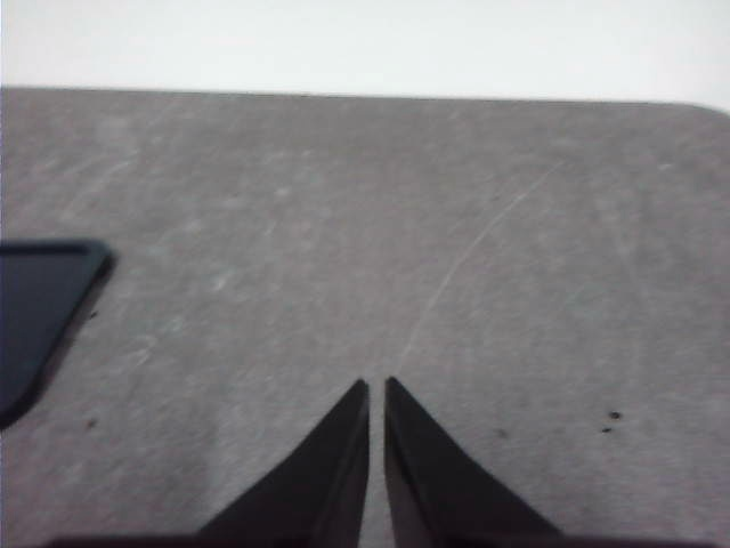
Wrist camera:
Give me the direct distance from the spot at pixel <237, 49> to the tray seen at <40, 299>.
Around 441 mm
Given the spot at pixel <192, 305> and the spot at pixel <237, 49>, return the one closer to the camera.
The spot at pixel <192, 305>
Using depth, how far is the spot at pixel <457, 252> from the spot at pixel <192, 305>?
Around 190 mm
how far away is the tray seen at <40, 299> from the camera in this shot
Around 313 mm
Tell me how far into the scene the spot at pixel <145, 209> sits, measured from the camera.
Around 416 mm
